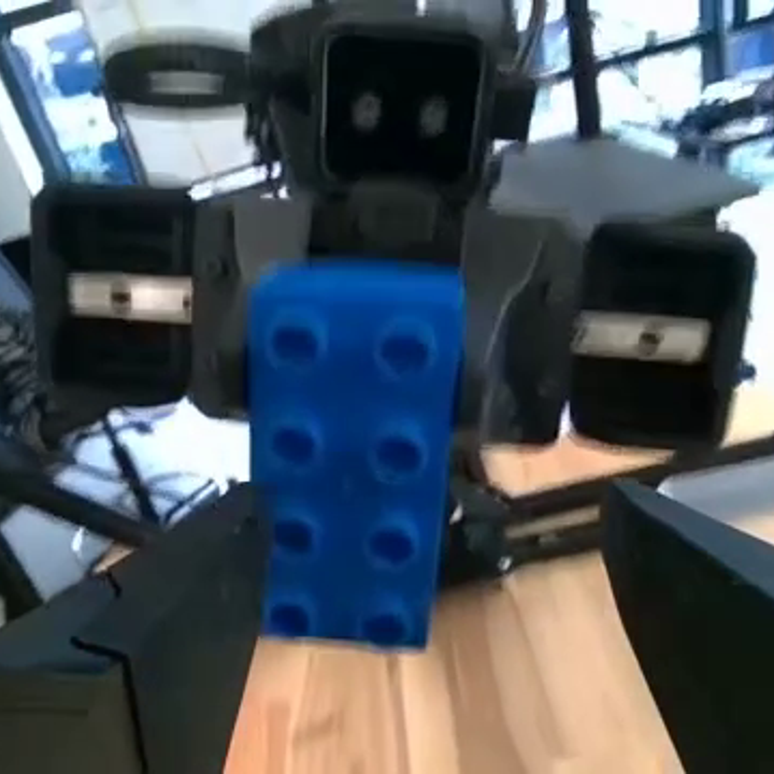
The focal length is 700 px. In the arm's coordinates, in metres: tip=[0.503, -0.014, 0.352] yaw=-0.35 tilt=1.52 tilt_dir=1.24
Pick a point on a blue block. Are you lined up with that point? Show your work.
Blue block: at (355, 323)
Spot straight below the gripper: (443, 507)
Error right in the picture ≈ -0.007 m
Error up in the picture ≈ 0.008 m
Picture right, in the arm's axes = (cos(yaw), sin(yaw)) = (cos(-0.35), sin(-0.35)) = (0.939, -0.343)
Picture up, in the arm's axes = (-sin(yaw), cos(yaw)) = (0.343, 0.939)
Move = error right × picture right + error up × picture up = -0.007 × (0.939, -0.343) + 0.008 × (0.343, 0.939) = (-0.004, 0.010) m
Target = tip + move = (0.503, -0.014) + (-0.004, 0.010) = (0.499, -0.004) m
Length of the move = √((-0.004)² + 0.010²) = 0.011 m
Lined up (within 0.02 m)? 0.011 < 0.02, so yes
